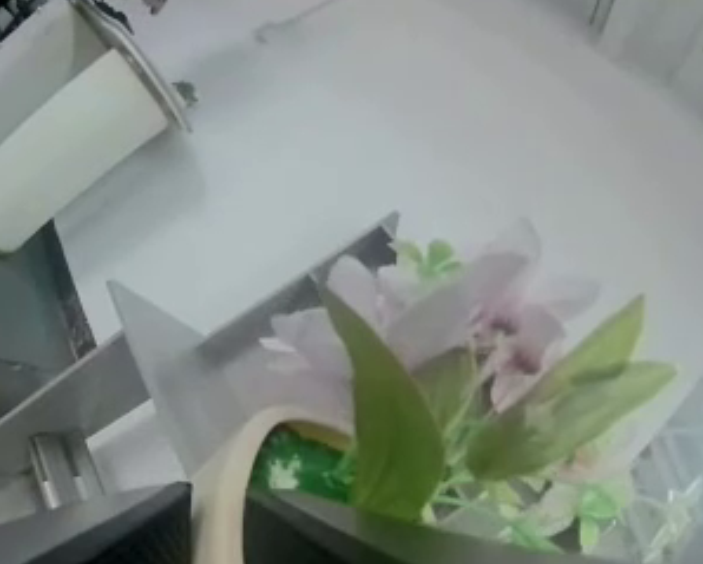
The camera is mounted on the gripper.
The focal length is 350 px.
How far into the scene is the spot at x=76, y=378, counting from the camera in centimeters?
The camera is 50.9 centimeters from the spot at x=76, y=378.
Would you say the spot at x=487, y=55 or the spot at x=95, y=69 is farther from the camera?
The spot at x=487, y=55 is more distant.
What's the camera's distance to the spot at x=178, y=392 in centimeters?
The depth is 52.3 centimeters.
Let me know the depth of the spot at x=29, y=208. In centimeters, please.
Its depth is about 76.6 centimeters.
Work out how far the spot at x=29, y=208 is from the spot at x=487, y=55. In centimeters, please.
About 174.9 centimeters, straight-line.
Along the viewing direction, how far away is the spot at x=112, y=241 in centimeters?
Somewhere near 106.5 centimeters.
